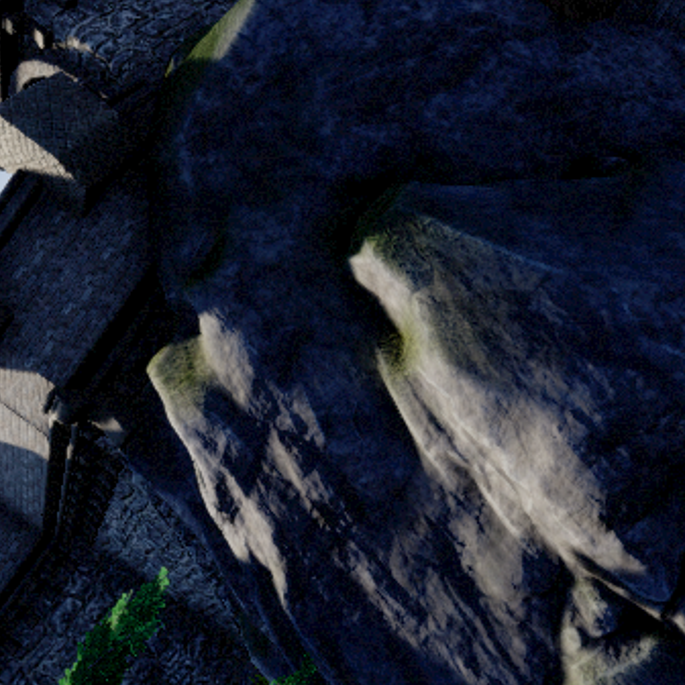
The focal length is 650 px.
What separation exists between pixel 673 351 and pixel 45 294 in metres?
9.17

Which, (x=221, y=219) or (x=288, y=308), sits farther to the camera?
(x=221, y=219)

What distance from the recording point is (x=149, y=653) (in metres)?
20.6

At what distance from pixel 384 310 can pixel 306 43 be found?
4570 mm

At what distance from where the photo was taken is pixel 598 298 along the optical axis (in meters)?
5.93

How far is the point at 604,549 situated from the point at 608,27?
717 cm

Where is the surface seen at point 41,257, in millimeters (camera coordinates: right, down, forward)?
(-4754, -1415, 10549)

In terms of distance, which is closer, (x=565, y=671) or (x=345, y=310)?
(x=565, y=671)

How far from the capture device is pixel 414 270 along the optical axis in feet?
22.5

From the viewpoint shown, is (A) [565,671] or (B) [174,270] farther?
(B) [174,270]

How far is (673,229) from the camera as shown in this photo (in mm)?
6404

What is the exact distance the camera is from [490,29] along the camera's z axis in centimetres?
870

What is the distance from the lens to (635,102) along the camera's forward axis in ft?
25.7

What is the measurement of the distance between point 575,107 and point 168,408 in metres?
6.75

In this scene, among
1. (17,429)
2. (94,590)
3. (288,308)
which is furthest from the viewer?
(94,590)

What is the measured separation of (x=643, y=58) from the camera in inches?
330

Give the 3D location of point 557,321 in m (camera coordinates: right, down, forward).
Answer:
(2.04, -0.23, 6.09)

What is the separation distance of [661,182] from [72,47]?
10719 millimetres

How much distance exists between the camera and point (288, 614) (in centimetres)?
821

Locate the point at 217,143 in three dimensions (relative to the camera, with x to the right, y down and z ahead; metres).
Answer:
(-1.87, -3.03, 9.60)

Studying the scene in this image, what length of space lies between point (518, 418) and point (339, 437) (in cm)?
228

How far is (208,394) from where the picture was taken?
8.75m

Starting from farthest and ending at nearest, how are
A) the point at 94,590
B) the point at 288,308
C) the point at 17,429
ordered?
1. the point at 94,590
2. the point at 17,429
3. the point at 288,308
